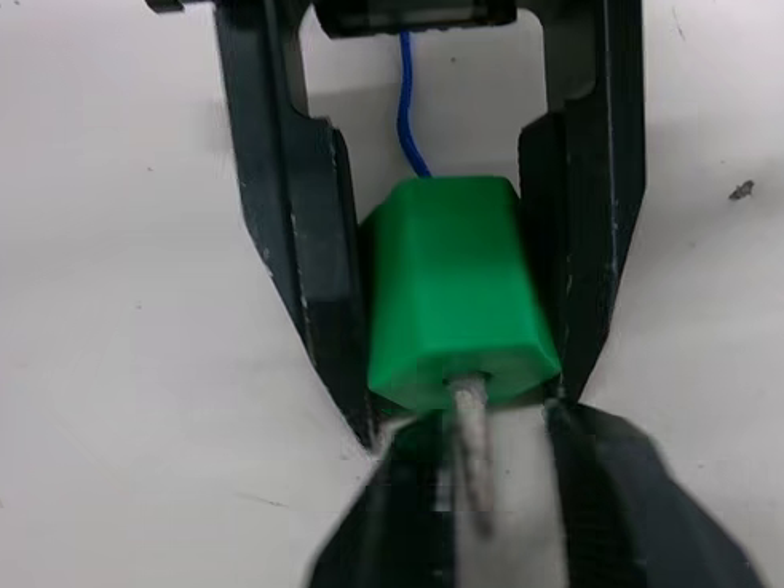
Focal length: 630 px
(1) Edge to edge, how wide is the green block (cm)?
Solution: around 2.5 cm
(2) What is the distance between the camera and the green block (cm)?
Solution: around 9.0 cm
